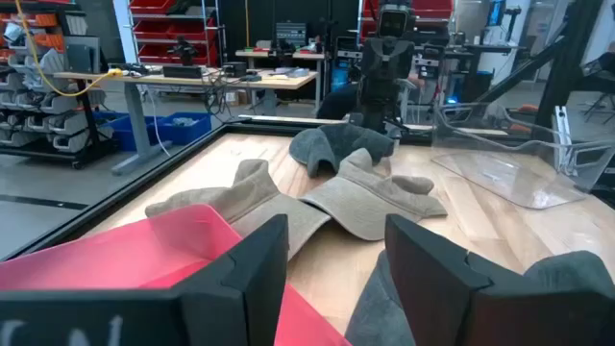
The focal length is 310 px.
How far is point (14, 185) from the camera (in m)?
2.49
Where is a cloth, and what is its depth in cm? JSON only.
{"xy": [323, 144], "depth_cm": 56.9}
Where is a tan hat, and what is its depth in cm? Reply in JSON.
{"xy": [361, 196], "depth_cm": 41.3}
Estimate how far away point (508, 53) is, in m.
3.18
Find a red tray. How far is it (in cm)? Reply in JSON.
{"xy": [150, 30], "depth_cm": 429.3}
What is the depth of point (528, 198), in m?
0.48
